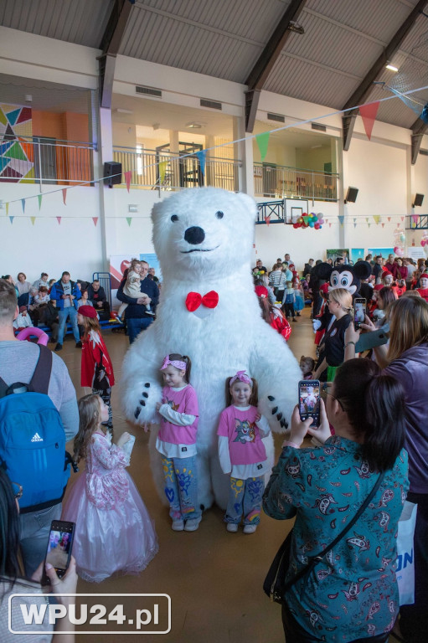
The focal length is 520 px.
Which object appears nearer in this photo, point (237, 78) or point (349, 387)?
point (349, 387)

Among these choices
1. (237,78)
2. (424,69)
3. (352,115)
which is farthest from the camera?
(352,115)

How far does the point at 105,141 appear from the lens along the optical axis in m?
12.1

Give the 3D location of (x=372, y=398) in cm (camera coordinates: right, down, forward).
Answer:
(42, 20, 136)

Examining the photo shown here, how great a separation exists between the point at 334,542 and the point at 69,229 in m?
11.6

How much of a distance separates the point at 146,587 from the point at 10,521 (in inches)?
63.5

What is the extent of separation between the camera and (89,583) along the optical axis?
2.52 meters

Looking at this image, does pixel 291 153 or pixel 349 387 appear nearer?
pixel 349 387

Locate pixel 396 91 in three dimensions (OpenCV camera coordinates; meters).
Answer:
(1.57, -1.97, 4.44)

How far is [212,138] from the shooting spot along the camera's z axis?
56.7ft

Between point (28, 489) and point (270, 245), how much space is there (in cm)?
1527

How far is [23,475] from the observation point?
71.4 inches

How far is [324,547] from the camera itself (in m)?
1.37

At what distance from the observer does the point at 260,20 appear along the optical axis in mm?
12898

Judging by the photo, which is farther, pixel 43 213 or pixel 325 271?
pixel 43 213

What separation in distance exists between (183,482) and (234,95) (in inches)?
531

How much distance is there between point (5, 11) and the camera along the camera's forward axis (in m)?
10.2

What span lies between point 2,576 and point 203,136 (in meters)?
18.3

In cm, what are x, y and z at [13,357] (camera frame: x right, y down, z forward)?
(-74, 14, 192)

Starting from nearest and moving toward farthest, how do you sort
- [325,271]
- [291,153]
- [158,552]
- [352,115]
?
1. [158,552]
2. [325,271]
3. [352,115]
4. [291,153]

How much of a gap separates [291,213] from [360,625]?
15508 mm

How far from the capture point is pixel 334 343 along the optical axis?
3611 mm

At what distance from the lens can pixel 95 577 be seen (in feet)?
8.28
